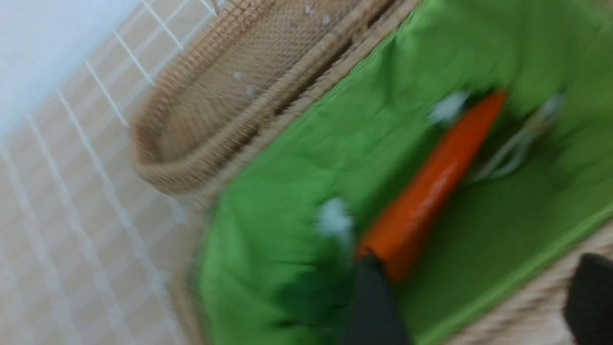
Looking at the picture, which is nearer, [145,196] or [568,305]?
[568,305]

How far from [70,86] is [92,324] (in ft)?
0.922

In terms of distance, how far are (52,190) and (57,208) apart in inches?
0.96

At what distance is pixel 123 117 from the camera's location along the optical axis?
0.465m

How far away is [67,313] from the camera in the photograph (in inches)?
15.99

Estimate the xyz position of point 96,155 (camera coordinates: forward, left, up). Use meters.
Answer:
(0.461, 0.227, 0.024)

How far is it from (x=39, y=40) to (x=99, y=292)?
0.913ft

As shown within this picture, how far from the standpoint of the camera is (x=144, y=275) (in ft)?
1.282

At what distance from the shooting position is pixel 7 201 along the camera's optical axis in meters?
0.487

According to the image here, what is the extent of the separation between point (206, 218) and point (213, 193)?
15mm

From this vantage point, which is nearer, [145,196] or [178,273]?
[178,273]

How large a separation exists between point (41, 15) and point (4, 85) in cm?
10.3

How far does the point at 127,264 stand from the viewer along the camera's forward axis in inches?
15.79

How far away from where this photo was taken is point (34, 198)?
47.2cm

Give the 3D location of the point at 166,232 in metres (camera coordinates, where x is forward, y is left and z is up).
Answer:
(0.400, 0.132, -0.050)

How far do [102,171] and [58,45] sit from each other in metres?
0.158

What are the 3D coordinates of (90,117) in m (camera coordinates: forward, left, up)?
(0.483, 0.244, 0.067)

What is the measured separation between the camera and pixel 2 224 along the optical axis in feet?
1.570

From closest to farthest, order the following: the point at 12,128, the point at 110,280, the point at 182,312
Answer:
the point at 182,312 < the point at 110,280 < the point at 12,128

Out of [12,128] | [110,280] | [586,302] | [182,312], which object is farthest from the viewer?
[12,128]

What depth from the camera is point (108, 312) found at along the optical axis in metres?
0.391

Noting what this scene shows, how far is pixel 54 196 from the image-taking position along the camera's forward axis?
463 mm

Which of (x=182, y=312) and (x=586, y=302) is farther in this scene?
(x=182, y=312)
